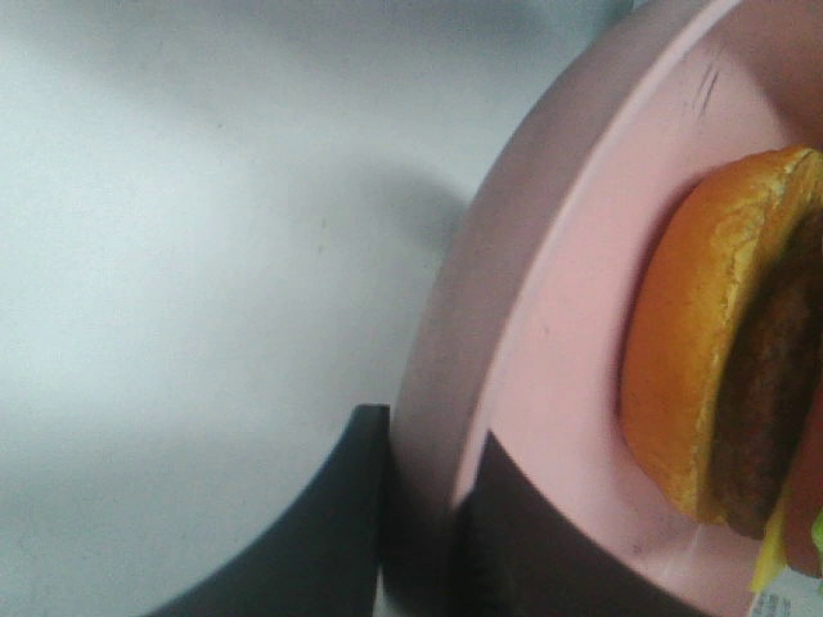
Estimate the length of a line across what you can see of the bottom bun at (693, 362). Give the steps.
Physical size: about 8.2 cm
Opposite edges: (657, 483), (758, 153)
Size in pixels = sqrt((758 - 657)^2 + (483 - 153)^2) = 345 px
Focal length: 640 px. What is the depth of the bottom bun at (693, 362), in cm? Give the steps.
Depth = focal length * physical size / size in pixels = 640 * 8.2 / 345 = 15.2 cm
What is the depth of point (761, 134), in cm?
15.9
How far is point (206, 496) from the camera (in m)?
0.223
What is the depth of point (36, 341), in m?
0.180
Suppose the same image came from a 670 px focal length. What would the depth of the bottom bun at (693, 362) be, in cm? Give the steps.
Depth = focal length * physical size / size in pixels = 670 * 8.2 / 345 = 15.9 cm
